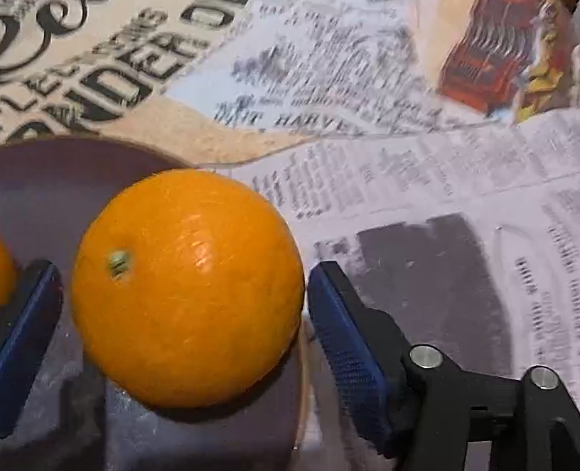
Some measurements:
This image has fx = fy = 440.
- How far would I have to move to get from point column 551, row 249 to point column 207, row 379 in a straight line?
a) 16.6 centimetres b) 28.3 centimetres
- a
- Quick one: depth of point column 249, row 298?
a) 34.9 centimetres b) 19.0 centimetres c) 5.6 centimetres d) 10.3 centimetres
- d
- Say the depth of point column 533, row 153.
a) 22.4 centimetres b) 33.1 centimetres c) 72.6 centimetres d) 49.0 centimetres
- a
- Between point column 338, row 27 and point column 249, row 298, what's the distance?
a) 11.9 centimetres b) 24.7 centimetres
- b
- Does point column 338, row 27 or point column 551, row 249 sit farther from the camera?
a) point column 551, row 249 b) point column 338, row 27
- b
- Camera distance of point column 374, row 356?
a) 2.5 centimetres b) 4.5 centimetres c) 8.2 centimetres
- c
